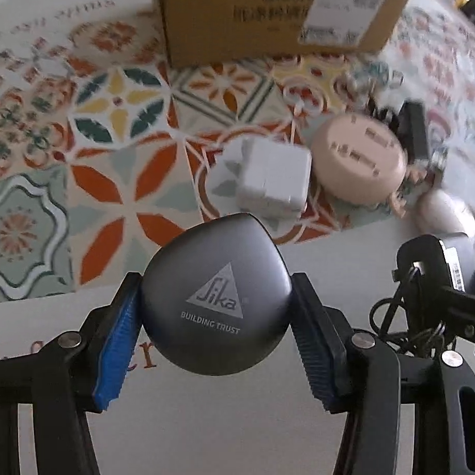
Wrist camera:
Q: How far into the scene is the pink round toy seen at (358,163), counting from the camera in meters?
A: Its depth is about 0.184 meters.
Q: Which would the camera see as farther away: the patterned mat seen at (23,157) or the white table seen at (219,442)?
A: The farther one is the patterned mat.
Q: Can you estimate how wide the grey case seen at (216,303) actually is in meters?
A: Maybe 0.046 meters.
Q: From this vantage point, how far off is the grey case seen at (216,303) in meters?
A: The grey case seen at (216,303) sits about 0.083 meters away.
